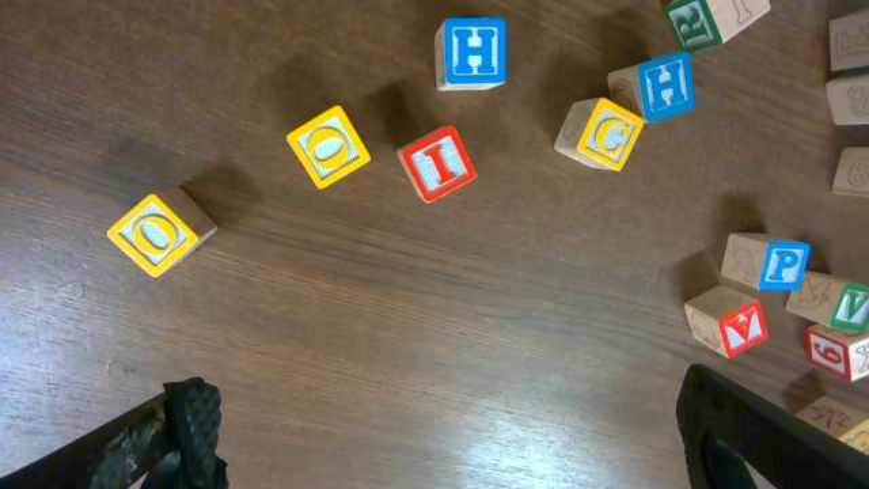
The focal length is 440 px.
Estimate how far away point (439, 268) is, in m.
0.27
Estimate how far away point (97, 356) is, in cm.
24.8
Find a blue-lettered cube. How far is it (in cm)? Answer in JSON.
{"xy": [649, 86], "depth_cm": 23.1}
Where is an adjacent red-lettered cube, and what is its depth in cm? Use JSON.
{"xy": [436, 160], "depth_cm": 22.2}
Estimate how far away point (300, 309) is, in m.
0.26
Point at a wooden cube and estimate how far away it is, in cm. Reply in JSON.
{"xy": [167, 226], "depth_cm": 21.0}
